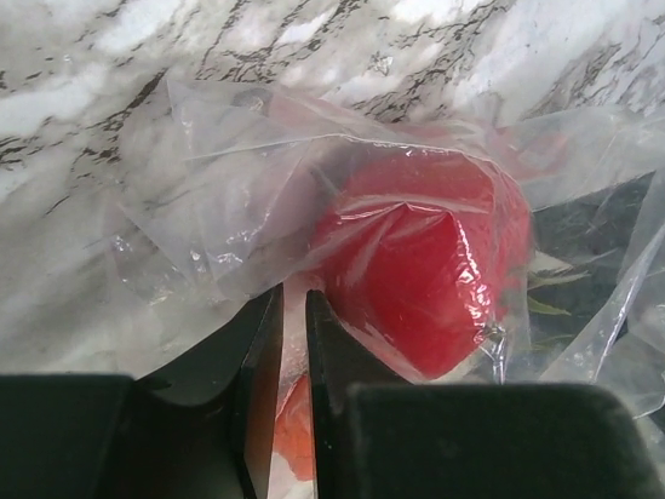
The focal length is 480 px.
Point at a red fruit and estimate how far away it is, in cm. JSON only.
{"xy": [424, 231], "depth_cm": 13.8}
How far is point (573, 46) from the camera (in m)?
0.25
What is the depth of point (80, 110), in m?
0.11
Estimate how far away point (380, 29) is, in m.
0.16
